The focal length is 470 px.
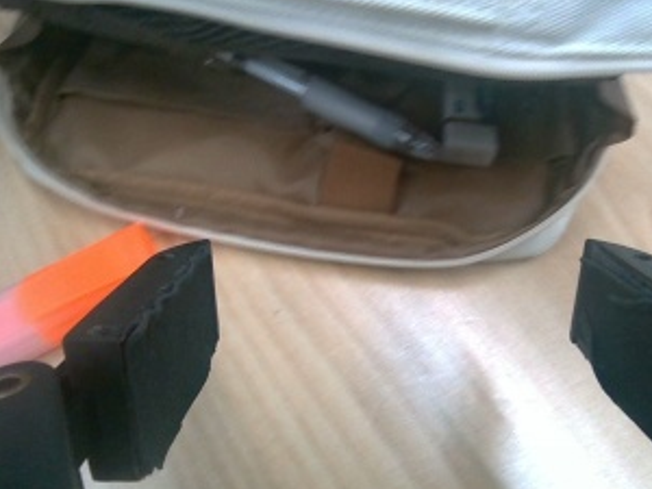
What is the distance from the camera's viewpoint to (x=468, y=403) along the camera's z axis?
13.7cm

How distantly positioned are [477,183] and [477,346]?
5.7 cm

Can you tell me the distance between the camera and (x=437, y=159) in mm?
165

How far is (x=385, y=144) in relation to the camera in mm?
163

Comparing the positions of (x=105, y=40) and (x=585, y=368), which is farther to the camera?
(x=105, y=40)

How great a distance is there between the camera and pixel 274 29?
0.125 m

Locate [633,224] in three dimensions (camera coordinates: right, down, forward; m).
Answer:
(0.107, -0.007, 0.158)

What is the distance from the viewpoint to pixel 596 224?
15.9 cm

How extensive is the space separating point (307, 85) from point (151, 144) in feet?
0.208

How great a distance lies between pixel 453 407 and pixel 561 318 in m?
0.045

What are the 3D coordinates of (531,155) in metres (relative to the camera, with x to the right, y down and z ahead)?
(0.074, -0.032, 0.165)

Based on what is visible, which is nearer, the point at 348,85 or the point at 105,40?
the point at 348,85

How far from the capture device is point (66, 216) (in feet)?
0.584

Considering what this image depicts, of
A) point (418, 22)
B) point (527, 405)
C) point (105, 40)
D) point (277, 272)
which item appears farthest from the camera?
point (105, 40)

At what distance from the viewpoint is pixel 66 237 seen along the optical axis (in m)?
0.174

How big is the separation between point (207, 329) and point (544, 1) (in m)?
0.100

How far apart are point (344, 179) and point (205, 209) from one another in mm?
50

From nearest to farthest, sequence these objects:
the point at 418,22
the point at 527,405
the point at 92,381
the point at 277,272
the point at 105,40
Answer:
the point at 92,381
the point at 418,22
the point at 527,405
the point at 277,272
the point at 105,40

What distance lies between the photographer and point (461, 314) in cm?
14.9

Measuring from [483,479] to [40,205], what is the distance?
0.178 m

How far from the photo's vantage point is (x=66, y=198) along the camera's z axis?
18.2 cm

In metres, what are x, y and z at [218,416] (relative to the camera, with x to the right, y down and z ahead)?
(-0.031, 0.051, 0.142)

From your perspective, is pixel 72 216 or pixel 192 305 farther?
pixel 72 216
